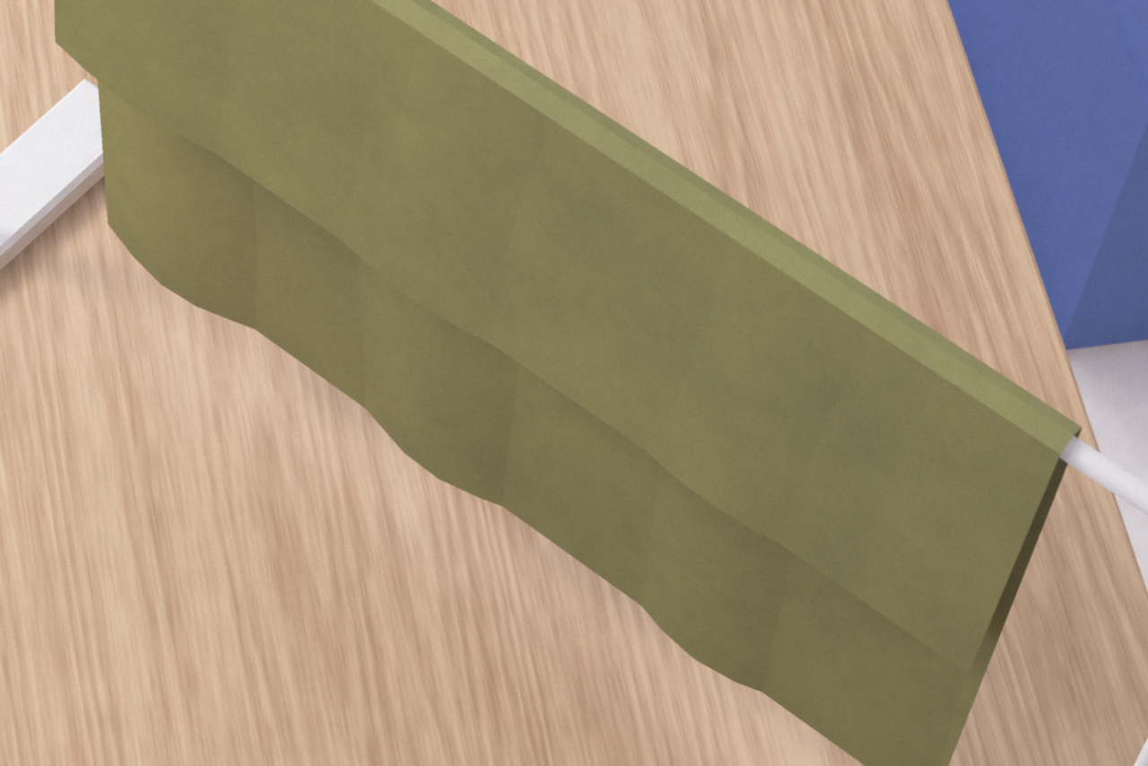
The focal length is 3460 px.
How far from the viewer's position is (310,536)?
1.172 m

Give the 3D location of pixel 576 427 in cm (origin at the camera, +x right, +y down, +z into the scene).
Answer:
(0.1, 1.4, 105.7)

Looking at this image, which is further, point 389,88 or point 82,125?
point 82,125

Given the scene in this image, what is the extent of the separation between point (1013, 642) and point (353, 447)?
0.773 feet

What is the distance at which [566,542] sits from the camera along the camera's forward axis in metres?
1.113

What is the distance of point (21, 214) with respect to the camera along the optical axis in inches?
47.99

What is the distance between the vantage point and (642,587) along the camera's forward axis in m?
1.100

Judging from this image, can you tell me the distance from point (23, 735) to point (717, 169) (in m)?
0.338

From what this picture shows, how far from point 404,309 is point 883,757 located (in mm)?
204

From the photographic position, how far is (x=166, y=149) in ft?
3.589

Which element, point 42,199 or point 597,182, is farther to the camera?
point 42,199

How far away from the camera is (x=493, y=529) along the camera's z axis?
118.1cm

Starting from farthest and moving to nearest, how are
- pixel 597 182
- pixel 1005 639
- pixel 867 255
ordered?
pixel 867 255, pixel 1005 639, pixel 597 182

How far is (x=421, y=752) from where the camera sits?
1.131m

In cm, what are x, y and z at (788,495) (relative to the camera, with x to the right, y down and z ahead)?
(6.0, 3.2, 96.9)

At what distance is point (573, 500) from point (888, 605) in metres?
0.149

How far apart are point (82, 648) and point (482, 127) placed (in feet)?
0.937

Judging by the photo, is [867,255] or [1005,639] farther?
[867,255]

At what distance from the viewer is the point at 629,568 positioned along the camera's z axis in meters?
1.097

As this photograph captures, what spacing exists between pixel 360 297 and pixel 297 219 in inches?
1.27

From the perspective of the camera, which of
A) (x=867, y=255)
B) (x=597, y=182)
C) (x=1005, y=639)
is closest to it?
(x=597, y=182)

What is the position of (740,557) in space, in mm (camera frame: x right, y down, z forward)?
(50, 53, 1040)

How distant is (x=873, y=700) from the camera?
105.3cm
